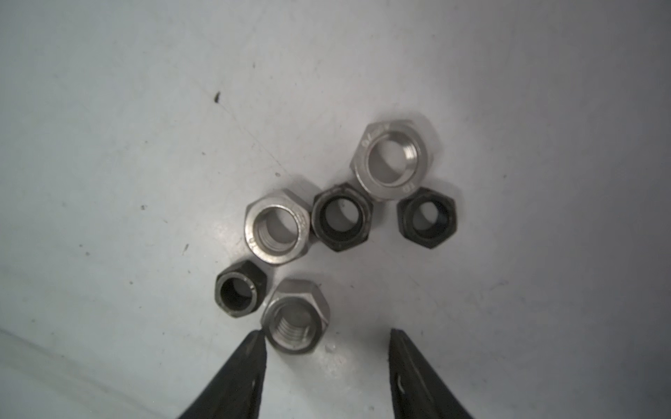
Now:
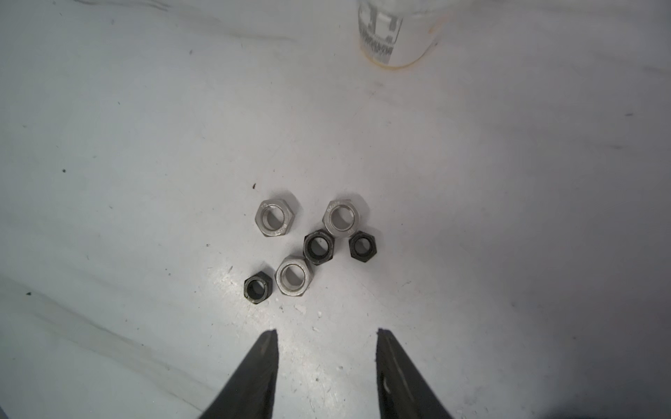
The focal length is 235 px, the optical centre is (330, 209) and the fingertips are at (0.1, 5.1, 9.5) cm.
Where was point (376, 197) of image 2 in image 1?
[460, 122]
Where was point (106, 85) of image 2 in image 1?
out of view
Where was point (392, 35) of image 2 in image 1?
out of view
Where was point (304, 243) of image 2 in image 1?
[314, 210]
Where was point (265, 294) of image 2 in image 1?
[252, 303]
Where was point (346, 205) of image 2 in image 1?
[401, 133]
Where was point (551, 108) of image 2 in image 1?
out of view
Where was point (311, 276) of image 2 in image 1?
[325, 268]
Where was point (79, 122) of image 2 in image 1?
out of view
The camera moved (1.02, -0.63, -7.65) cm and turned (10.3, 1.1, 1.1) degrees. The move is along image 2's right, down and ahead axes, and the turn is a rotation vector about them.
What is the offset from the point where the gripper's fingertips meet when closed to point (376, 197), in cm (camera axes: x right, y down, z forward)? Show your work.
In image 1: (460, 122)
Lens distortion: small
Without the rotation = (460, 122) rotated by (-10.3, -1.1, -1.1) degrees = (447, 166)
Parallax in x = 447 − 376 = 71 px
Pixels from centre = 447 − 330 = 117 px
Depth = (focal length × move right − pixels from centre × move ahead) / parallax = (235 × 1.02 − 117 × (-7.65)) / 71 = (239.7 − (-895.05)) / 71 = 1134.75 / 71 = 16.0 cm
Right of the camera = (x − centre x) × depth / focal length = (376 − 330) × 16.0 / 235 = 3.1 cm
Down from the camera = (y − centre y) × depth / focal length = (197 − 209) × 16.0 / 235 = -0.8 cm
Offset = (right, down, depth) − fingertips = (3.1, -0.8, 16.0) − (0.1, 5.1, 9.5) = (3.0, -5.9, 6.5) cm
Between the fingers? no
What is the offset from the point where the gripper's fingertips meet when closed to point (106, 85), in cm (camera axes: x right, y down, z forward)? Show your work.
In image 1: out of view, so can't triangulate
Estimated depth ≈ 18.0 cm
Right of the camera ≈ -17.2 cm
Down from the camera ≈ -8.9 cm
Offset = (right, down, depth) − fingertips = (-17.2, -8.9, 18.0) − (0.1, 5.1, 9.5) = (-17.3, -14.0, 8.5) cm
Between the fingers? no
